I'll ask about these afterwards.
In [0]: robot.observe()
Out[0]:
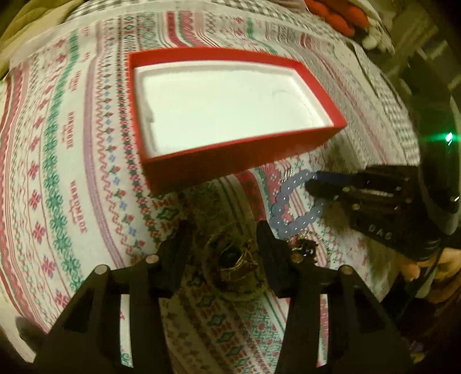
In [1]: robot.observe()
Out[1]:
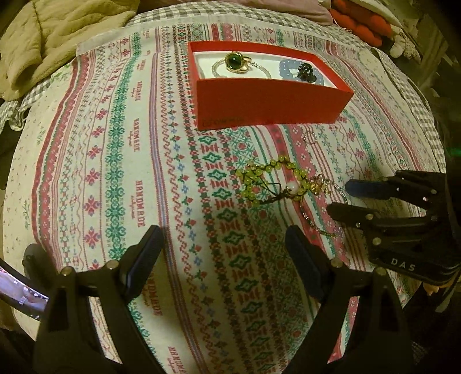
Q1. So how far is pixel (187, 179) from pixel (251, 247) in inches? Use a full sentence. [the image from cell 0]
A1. Pixel (251, 247) lies at a distance from pixel (187, 179) of about 2.8in.

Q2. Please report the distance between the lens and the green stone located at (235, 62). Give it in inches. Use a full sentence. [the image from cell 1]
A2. The z-distance from the camera to the green stone located at (235, 62) is 5.9in.

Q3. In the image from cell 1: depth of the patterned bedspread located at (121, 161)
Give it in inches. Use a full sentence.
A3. The distance from the camera to the patterned bedspread located at (121, 161) is 5.7in.

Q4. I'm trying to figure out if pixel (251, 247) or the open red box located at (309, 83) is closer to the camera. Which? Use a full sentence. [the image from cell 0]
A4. When pixel (251, 247) and the open red box located at (309, 83) are compared by distance to the camera, the closer is pixel (251, 247).

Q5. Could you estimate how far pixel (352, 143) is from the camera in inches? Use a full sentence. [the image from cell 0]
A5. The depth of pixel (352, 143) is 8.6in.

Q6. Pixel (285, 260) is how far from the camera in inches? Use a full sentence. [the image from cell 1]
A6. The z-distance from the camera to pixel (285, 260) is 4.8in.

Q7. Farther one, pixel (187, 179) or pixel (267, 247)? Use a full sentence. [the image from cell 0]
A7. When pixel (187, 179) and pixel (267, 247) are compared by camera distance, the farther is pixel (187, 179).

